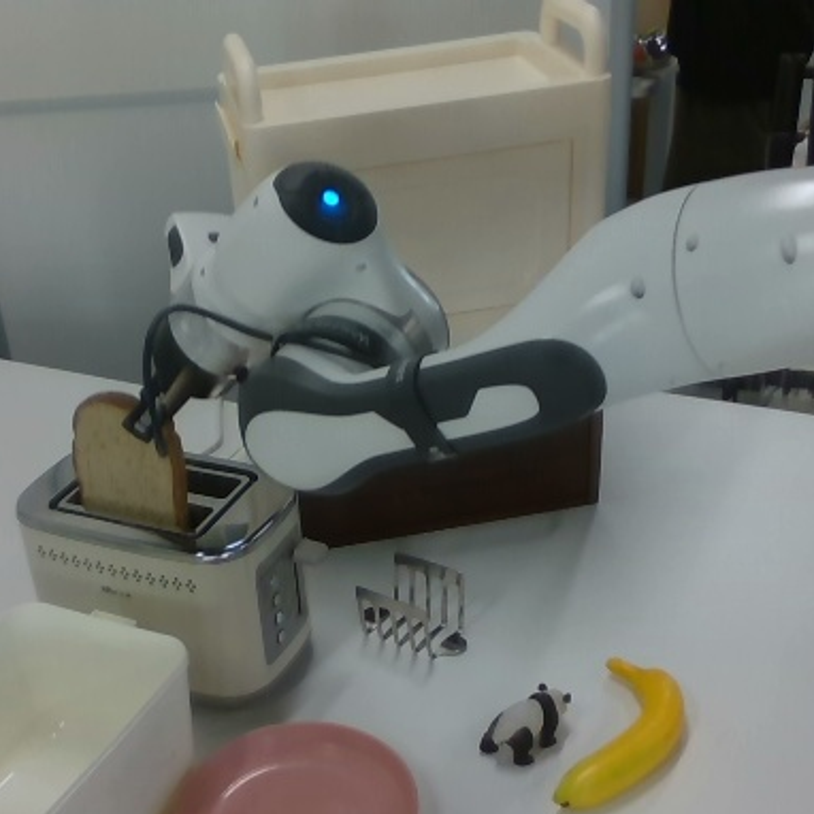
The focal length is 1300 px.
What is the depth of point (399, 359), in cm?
86.2
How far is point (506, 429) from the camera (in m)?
0.767
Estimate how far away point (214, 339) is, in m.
0.929
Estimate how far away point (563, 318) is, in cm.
72.7
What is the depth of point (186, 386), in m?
1.000
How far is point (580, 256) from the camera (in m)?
0.741
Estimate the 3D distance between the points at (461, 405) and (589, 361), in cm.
8.0
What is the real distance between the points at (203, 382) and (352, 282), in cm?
18.0
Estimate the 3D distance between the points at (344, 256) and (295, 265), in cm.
3.2
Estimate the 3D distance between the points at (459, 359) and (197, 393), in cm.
29.9
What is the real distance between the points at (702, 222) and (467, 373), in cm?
15.1
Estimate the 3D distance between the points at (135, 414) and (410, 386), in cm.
33.1
